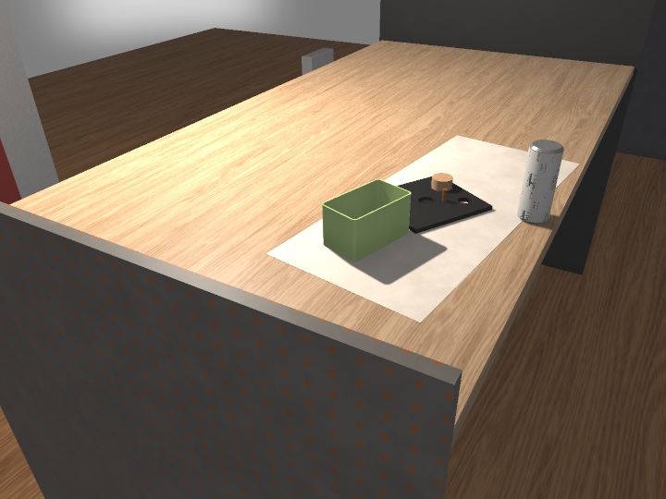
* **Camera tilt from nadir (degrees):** 58 deg
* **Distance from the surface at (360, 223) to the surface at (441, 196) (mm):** 259 mm
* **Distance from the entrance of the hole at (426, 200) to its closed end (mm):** 6 mm
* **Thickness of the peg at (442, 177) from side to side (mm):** 39 mm
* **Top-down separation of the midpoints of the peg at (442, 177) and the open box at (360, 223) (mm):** 228 mm
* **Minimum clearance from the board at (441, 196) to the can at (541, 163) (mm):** 43 mm
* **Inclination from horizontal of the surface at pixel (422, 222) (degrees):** 2 deg
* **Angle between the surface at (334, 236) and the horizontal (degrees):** 90 deg
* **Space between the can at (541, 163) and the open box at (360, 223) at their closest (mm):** 198 mm
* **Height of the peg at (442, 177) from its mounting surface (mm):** 20 mm
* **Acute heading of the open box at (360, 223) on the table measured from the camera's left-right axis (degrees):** 43 deg
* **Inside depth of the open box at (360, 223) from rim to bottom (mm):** 72 mm
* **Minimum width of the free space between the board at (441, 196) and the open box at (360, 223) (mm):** 6 mm
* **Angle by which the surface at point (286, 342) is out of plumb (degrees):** 0 deg
